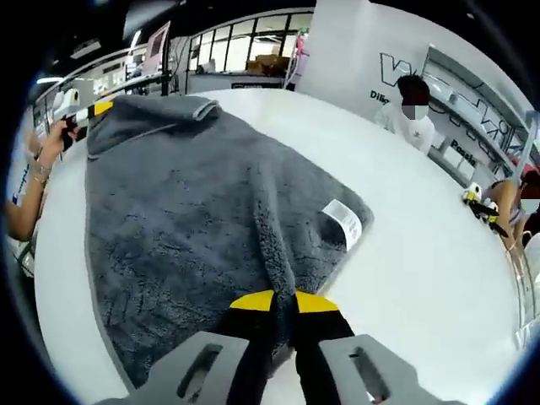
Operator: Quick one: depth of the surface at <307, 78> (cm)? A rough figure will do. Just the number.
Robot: 212
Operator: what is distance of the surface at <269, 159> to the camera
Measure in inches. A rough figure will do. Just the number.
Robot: 9
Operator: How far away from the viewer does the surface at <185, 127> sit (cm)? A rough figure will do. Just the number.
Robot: 25
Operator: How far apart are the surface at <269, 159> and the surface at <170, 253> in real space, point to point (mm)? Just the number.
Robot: 157
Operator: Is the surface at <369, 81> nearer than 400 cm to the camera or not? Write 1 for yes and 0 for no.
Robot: 1
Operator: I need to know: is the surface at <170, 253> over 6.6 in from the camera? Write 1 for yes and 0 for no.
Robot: 0
